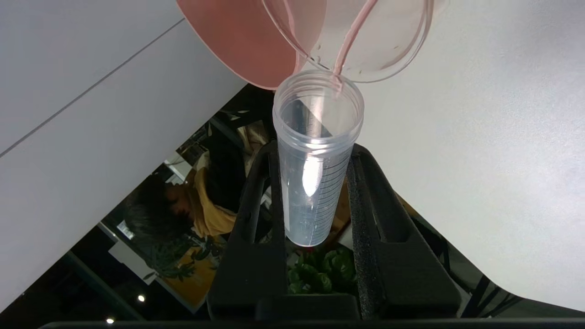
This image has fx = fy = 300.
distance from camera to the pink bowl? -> 28.9 cm
